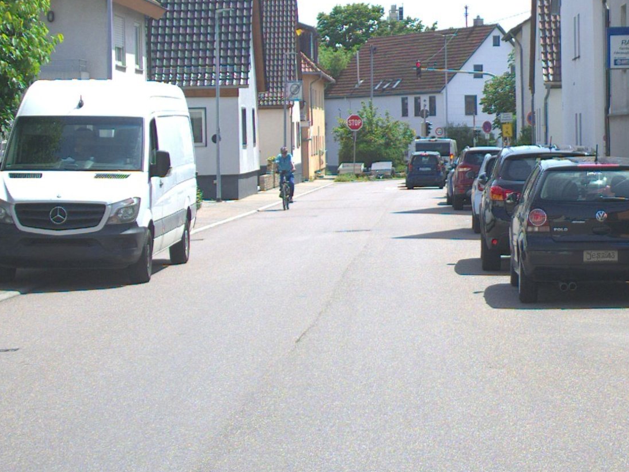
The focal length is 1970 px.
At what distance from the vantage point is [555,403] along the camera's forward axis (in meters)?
12.0

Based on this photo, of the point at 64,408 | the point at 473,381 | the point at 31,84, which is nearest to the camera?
the point at 64,408

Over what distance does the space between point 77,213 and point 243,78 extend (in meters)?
44.6

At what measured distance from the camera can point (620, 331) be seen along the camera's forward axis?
54.3 feet

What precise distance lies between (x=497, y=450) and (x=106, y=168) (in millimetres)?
14977

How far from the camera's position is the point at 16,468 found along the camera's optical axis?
32.7ft

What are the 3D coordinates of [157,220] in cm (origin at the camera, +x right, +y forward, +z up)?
(-194, 2450, 19)

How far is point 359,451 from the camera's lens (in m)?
10.1

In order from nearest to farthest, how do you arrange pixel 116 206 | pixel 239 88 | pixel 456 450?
pixel 456 450
pixel 116 206
pixel 239 88

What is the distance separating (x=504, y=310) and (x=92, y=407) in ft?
23.8

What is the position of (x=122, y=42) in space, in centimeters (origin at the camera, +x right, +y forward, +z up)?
(-474, 4880, 473)

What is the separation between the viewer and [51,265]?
2434 centimetres

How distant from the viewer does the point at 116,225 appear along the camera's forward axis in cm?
2400

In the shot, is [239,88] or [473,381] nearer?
[473,381]

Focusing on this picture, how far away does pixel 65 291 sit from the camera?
23.4m

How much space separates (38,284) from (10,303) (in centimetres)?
284

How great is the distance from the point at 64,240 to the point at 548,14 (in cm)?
5099

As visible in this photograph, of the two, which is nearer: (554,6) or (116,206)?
(116,206)

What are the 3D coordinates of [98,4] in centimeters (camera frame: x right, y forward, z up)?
(-530, 4873, 564)

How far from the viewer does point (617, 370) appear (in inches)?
538

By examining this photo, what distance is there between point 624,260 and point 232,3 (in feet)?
170

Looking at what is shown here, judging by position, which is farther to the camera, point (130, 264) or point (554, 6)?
point (554, 6)

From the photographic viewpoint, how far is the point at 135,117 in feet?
83.6
